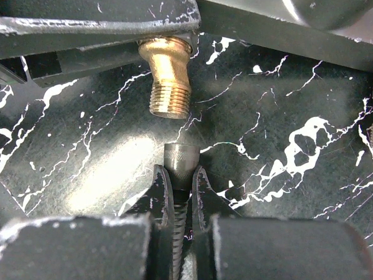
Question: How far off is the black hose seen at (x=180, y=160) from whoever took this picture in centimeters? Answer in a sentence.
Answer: Its depth is about 14.0cm.

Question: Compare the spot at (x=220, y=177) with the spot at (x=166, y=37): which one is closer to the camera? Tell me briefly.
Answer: Looks like the spot at (x=166, y=37).

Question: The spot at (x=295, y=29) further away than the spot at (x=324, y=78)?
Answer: No.

